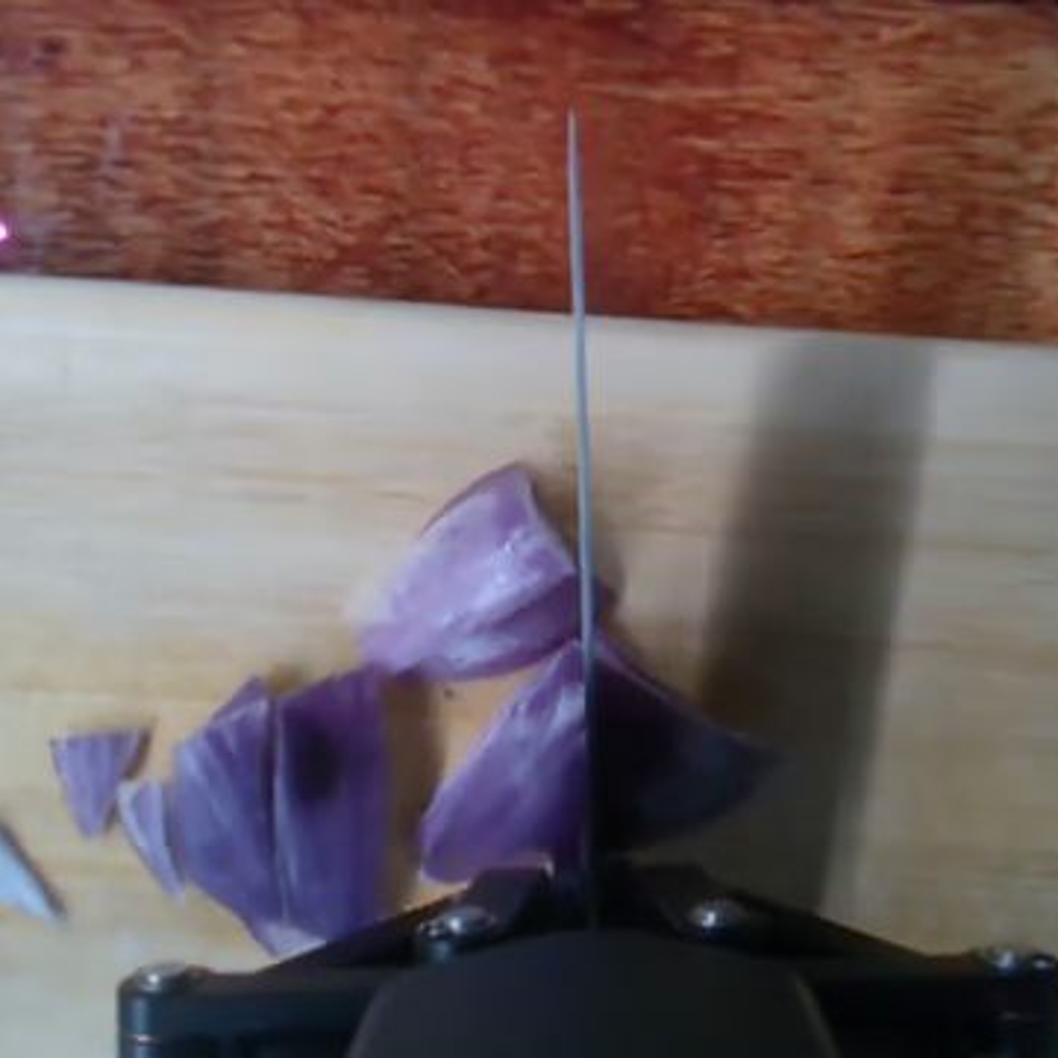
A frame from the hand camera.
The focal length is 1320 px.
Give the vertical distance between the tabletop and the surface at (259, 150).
0 mm
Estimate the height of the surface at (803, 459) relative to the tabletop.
17 mm
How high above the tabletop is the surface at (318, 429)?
17 mm
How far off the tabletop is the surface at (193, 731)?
18 mm
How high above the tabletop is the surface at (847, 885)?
17 mm
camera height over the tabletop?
267 mm
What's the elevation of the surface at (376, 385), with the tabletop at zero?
17 mm
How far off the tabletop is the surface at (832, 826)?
17 mm
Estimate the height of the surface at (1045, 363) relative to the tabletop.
15 mm
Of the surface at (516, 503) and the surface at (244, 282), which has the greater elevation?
the surface at (516, 503)
